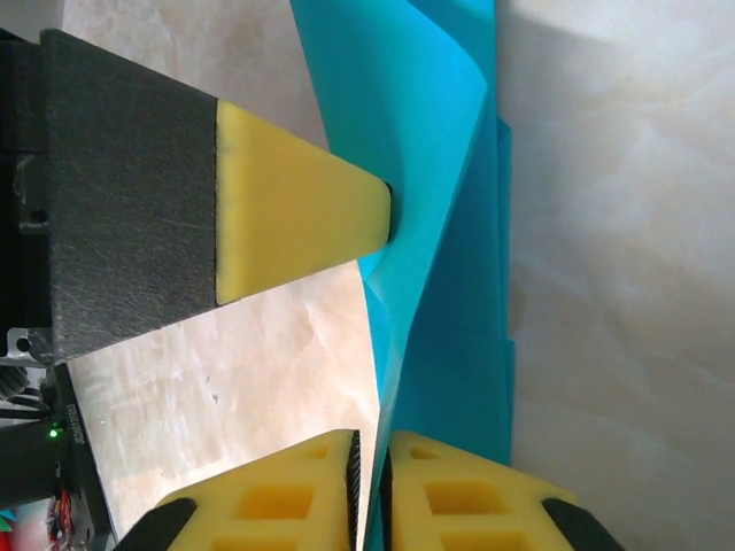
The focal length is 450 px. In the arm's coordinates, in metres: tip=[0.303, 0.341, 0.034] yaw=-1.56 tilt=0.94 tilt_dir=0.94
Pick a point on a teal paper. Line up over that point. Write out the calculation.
Teal paper: at (402, 69)
Going straight down, the gripper lands at: (437, 430)
Offset right in the image ≈ 0.004 m
Offset up in the image ≈ 0.082 m
Image right, in the arm's axes = (cos(yaw), sin(yaw)) = (cos(-1.56), sin(-1.56)) = (0.011, -1.000)
Image up, in the arm's axes = (-sin(yaw), cos(yaw)) = (1.000, 0.011)
Move = offset right × image right + offset up × image up = 0.004 × (0.011, -1.000) + 0.082 × (1.000, 0.011) = (0.082, -0.003) m
Goal = tip + move = (0.303, 0.341) + (0.082, -0.003) = (0.385, 0.338) m
Length of the move = √(0.082² + (-0.003)²) = 0.082 m
Lined up to begin with (within 0.02 m)? 0.082 ≥ 0.02, so no
